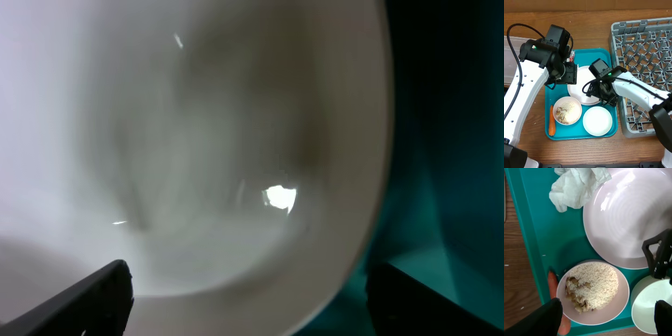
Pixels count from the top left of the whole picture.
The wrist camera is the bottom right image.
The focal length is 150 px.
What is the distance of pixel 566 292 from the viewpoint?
0.883ft

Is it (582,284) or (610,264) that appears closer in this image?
(610,264)

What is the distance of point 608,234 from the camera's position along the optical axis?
0.265 m

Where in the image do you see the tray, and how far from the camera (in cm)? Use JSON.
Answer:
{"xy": [620, 323], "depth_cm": 31.4}

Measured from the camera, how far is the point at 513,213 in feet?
0.858

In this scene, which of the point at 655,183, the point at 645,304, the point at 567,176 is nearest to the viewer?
the point at 567,176

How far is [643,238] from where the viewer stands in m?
0.267

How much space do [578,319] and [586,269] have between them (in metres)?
0.090

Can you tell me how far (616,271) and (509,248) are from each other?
18.7 centimetres

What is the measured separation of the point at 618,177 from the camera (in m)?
0.236

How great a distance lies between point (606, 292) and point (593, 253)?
76 mm

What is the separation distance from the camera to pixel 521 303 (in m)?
0.309

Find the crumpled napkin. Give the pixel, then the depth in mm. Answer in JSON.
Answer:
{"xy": [578, 186], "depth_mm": 217}

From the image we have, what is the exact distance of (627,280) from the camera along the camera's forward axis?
293 mm

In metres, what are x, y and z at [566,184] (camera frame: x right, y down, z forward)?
(-0.029, -0.093, 0.215)

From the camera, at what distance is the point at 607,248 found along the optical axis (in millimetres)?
266

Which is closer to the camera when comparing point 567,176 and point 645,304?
point 567,176

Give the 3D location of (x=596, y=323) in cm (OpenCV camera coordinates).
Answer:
(1.5, 12.9, 27.4)

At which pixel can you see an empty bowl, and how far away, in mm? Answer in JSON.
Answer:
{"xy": [645, 308], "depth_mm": 295}

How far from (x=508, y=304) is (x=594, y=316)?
6.51 inches

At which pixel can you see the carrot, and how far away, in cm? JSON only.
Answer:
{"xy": [554, 284], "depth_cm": 27.7}
